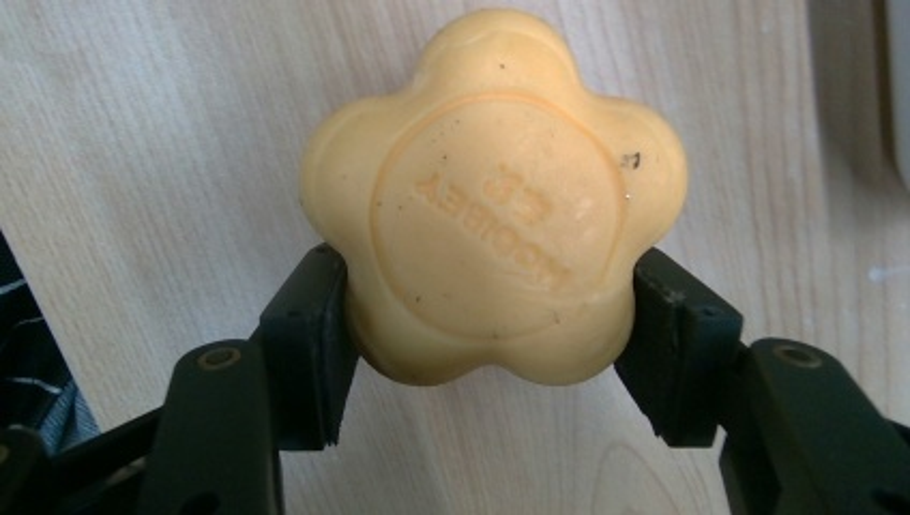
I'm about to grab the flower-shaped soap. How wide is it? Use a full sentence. The flower-shaped soap measures 2.3 inches across.
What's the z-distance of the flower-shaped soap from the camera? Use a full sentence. In this image, the depth of the flower-shaped soap is roughly 2.6 inches.
